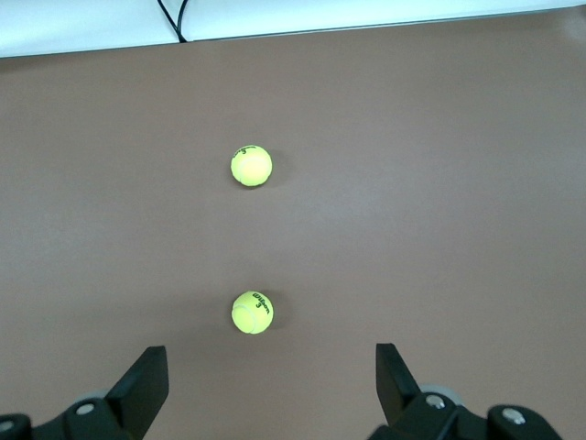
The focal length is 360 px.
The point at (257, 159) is 5.9 centimetres above the table.
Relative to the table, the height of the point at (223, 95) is 0.0 centimetres.
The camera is 62.7 centimetres above the table.
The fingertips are 46.1 centimetres off the table.
